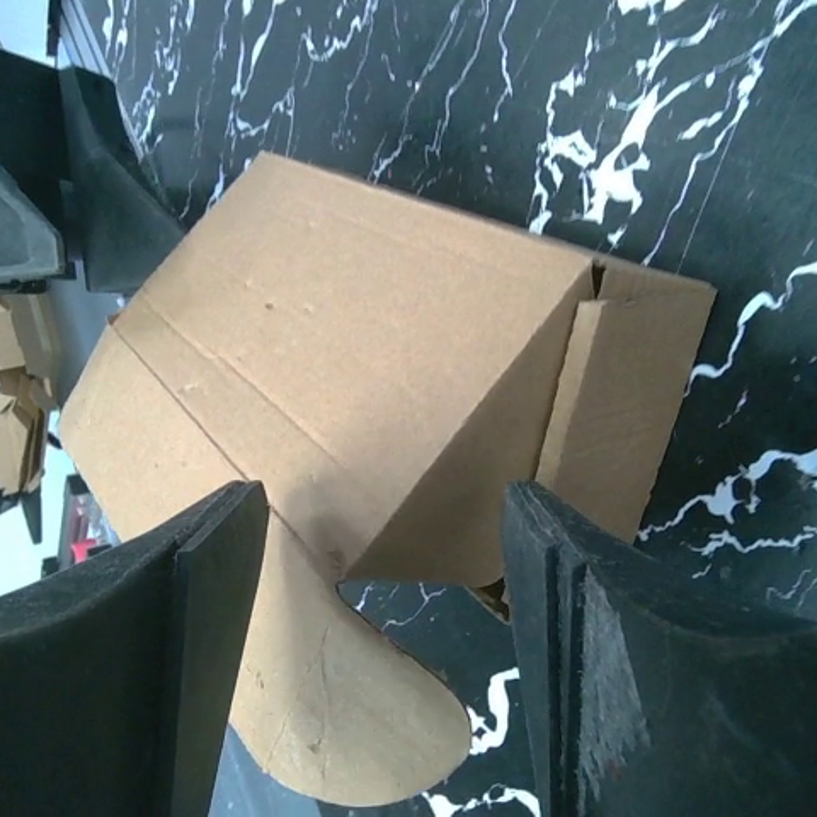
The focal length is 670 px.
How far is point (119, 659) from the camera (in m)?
0.072
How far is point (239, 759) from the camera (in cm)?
52.9
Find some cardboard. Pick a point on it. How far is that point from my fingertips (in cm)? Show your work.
Where the fingertips would meet: at (380, 490), depth ≈ 14.9 cm
Cardboard: at (387, 356), depth ≈ 16.8 cm
Forward = object depth − fingertip depth = 16.8 − 14.9 = 1.9 cm
Right of the fingertips ≈ 0.1 cm
Down from the fingertips ≈ -3.1 cm
Total distance = √(forward² + right² + down²) = √(1.9² + 0.1² + (-3.1)²) = 3.6 cm
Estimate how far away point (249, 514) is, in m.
0.134
